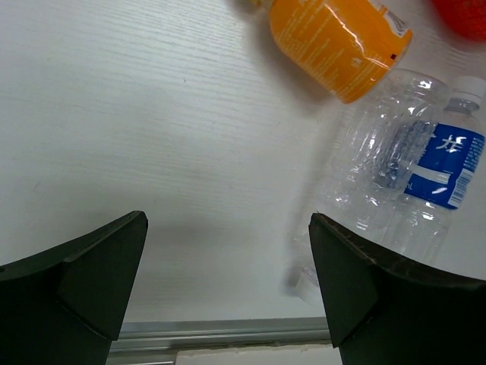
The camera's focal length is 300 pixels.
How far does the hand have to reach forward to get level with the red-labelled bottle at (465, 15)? 0.204 meters.
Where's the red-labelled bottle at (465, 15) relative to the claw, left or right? Right.
